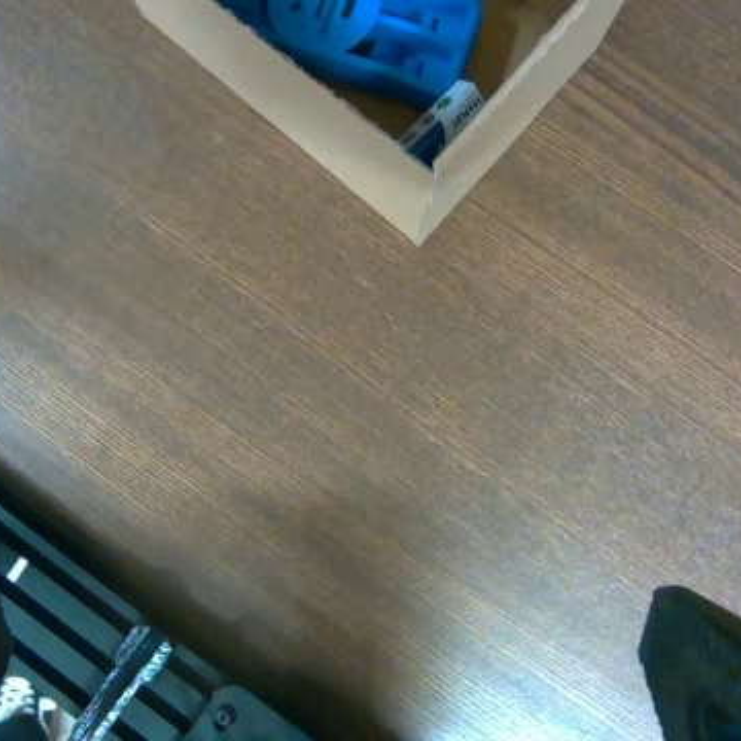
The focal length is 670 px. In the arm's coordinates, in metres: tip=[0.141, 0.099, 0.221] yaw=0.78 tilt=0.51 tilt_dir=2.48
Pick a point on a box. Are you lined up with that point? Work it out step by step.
Box: pixel (318, 110)
Going straight down, the gripper lands at: (361, 475)
Gap right in the picture ≈ -0.016 m
Gap up in the picture ≈ 0.148 m
Picture right, in the arm's axes = (cos(yaw), sin(yaw)) = (cos(0.78), sin(0.78)) = (0.711, 0.703)
Picture up, in the arm's axes = (-sin(yaw), cos(yaw)) = (-0.703, 0.711)
Move = gap right · picture right + gap up · picture up = -0.016 · (0.711, 0.703) + 0.148 · (-0.703, 0.711) = (-0.115, 0.094) m
New position = tip + move = (0.141, 0.099) + (-0.115, 0.094) = (0.026, 0.193) m
Length of the move = √((-0.115)² + 0.094²) = 0.149 m
Lined up (within 0.02 m)? 0.149 ≥ 0.02, so no
